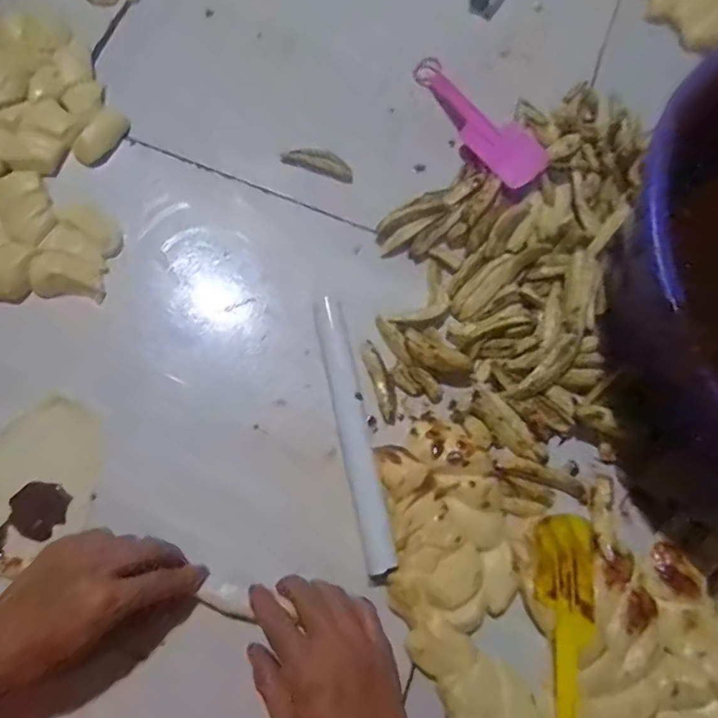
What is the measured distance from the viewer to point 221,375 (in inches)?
17.39

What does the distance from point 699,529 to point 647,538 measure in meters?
0.04

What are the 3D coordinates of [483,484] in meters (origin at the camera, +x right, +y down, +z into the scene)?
(0.100, 0.103, 0.420)

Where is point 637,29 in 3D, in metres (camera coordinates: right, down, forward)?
(0.308, -0.368, 0.596)

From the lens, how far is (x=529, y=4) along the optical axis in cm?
59.2

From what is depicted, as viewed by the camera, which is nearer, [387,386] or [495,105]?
[387,386]

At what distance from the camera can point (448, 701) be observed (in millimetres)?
384

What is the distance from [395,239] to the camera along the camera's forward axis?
49.1 centimetres

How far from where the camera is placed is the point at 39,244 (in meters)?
0.43

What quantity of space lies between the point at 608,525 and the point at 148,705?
0.40m

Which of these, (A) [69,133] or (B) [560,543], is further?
(A) [69,133]

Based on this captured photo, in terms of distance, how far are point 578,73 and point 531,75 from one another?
0.06 m

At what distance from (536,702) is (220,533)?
0.946 feet

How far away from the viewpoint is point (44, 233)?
43.3 cm

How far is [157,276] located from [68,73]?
244mm

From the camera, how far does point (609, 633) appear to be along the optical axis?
0.41 meters

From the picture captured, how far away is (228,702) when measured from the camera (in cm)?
39.7

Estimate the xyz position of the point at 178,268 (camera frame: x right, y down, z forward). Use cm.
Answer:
(-17.0, -8.4, 45.6)

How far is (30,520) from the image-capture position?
0.38m

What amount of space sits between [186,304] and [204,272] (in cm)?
3.5

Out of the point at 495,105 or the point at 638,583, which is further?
the point at 495,105
